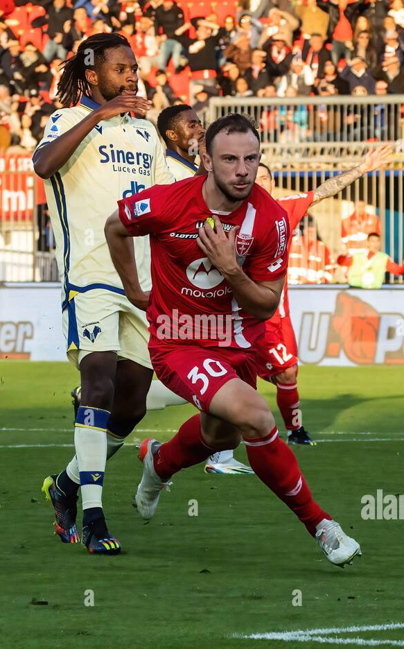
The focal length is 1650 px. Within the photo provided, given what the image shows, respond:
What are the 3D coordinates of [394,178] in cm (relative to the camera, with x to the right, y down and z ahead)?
(247, -187, 2115)

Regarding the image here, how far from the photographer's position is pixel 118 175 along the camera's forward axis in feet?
26.2

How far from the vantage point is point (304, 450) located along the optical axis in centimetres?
1197

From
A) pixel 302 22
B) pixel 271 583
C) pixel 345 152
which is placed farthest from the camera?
pixel 302 22

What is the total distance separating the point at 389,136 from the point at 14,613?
1602 cm

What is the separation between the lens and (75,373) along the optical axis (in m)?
19.0

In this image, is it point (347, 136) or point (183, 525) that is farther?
point (347, 136)

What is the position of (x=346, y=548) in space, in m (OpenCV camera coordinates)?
(0.61, 0.95, 6.96)

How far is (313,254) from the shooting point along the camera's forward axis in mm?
20813

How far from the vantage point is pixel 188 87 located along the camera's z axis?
2660cm

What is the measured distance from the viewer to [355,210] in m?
21.1

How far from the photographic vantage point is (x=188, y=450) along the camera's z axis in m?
7.56

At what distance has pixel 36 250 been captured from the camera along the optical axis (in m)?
21.9

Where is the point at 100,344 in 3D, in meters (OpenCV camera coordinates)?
(-0.48, 0.09, 7.73)

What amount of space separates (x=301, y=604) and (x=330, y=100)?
15527 mm

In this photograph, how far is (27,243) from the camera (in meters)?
22.0

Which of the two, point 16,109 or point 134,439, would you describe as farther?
point 16,109

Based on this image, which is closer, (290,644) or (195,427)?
(290,644)

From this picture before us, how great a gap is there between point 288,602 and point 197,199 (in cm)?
180

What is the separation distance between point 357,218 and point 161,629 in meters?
15.5

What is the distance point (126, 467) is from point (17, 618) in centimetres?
494

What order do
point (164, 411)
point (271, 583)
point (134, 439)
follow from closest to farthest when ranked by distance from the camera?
point (271, 583) < point (134, 439) < point (164, 411)

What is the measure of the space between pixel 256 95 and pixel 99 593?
19.0 metres
